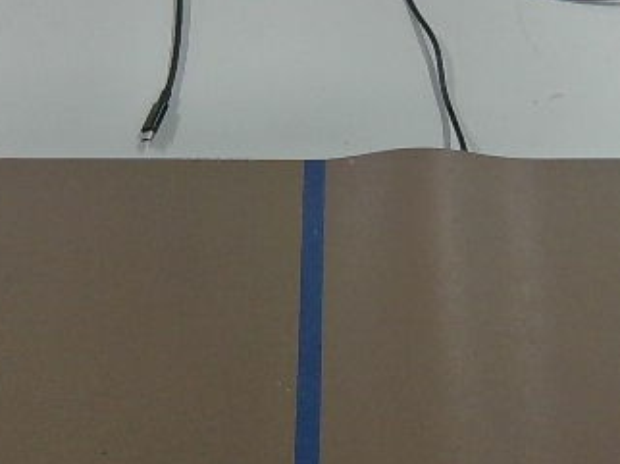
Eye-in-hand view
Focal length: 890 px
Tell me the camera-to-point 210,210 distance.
~16 inches
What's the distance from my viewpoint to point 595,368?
~15 inches
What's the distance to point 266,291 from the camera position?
~16 inches
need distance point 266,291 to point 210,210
~2 inches
